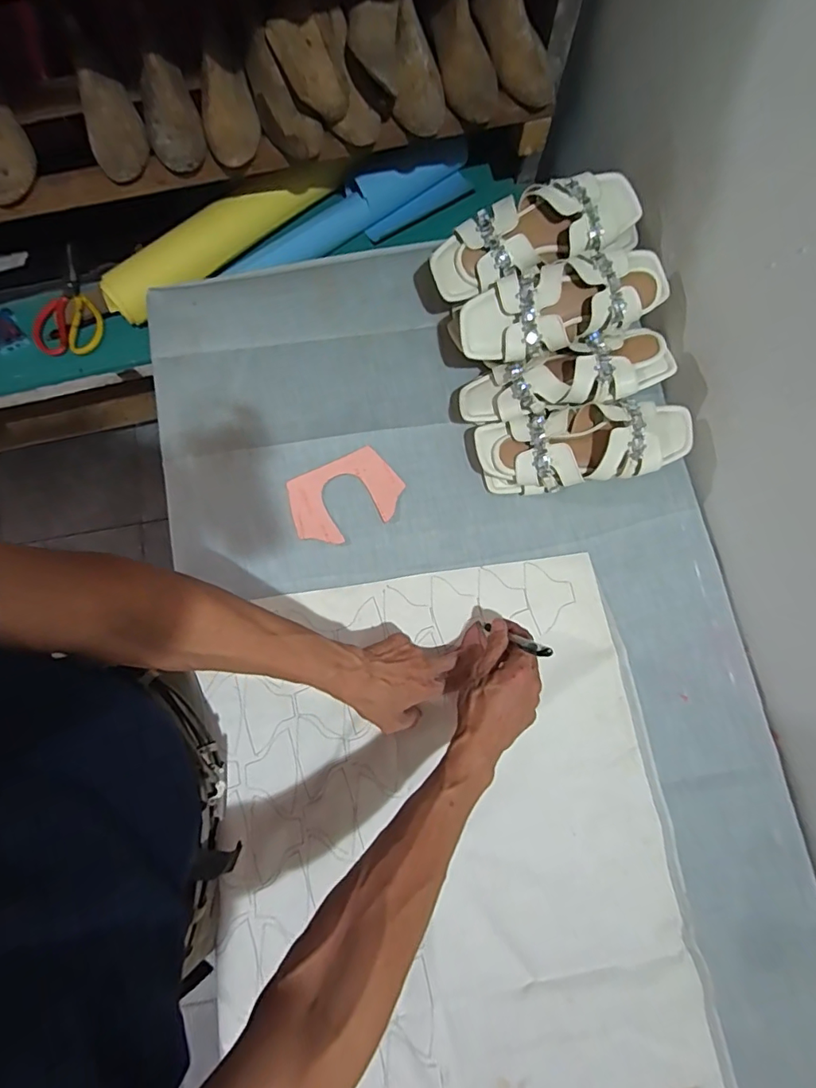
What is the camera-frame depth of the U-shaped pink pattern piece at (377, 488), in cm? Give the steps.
Edge pixels: (293, 525), (400, 477)
True size across the line of sight ≈ 15.4 cm
Size in the image = sqrt((400 - 293)^2 + (525 - 477)^2) = 117 px
Focal length ≈ 500 px
Distance = focal length * true size / size in the image = 500 * 15.4 / 117 = 65.8 cm
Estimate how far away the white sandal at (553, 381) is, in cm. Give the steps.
Edge pixels: (457, 410), (670, 353)
True size across the line of sight ≈ 27.1 cm
Size in the image = sqrt((670 - 457)^2 + (410 - 353)^2) = 220 px
Distance = focal length * true size / size in the image = 500 * 27.1 / 220 = 61.6 cm
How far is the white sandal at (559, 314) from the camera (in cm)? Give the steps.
Edge pixels: (450, 336), (665, 274)
True size across the line of sight ≈ 26.6 cm
Size in the image = sqrt((665 - 450)^2 + (336 - 274)^2) = 224 px
Distance = focal length * true size / size in the image = 500 * 26.6 / 224 = 59.4 cm
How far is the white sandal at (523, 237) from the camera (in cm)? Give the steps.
Edge pixels: (429, 266), (639, 200)
True size across the line of sight ≈ 27.2 cm
Size in the image = sqrt((639 - 429)^2 + (266 - 200)^2) = 220 px
Distance = focal length * true size / size in the image = 500 * 27.2 / 220 = 61.8 cm
